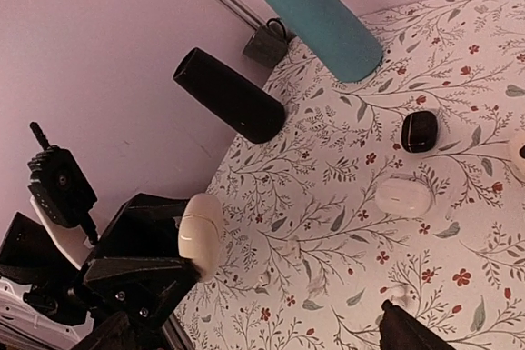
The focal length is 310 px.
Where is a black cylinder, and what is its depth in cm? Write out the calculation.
Location: (229, 95)
Endpoints: (181, 61), (278, 131)
Size in pixels = √((278 - 181)² + (131 - 61)²) = 120 px
Actual size ≈ 22.2 cm
Depth = focal length × actual size / size in pixels = 310 × 22.2 / 120 = 57.4 cm
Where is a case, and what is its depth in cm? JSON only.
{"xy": [403, 197], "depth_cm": 29.5}
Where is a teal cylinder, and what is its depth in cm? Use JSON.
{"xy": [324, 18], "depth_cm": 39.3}
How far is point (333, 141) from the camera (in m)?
0.457
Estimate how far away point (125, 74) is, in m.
0.641
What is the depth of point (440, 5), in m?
0.395
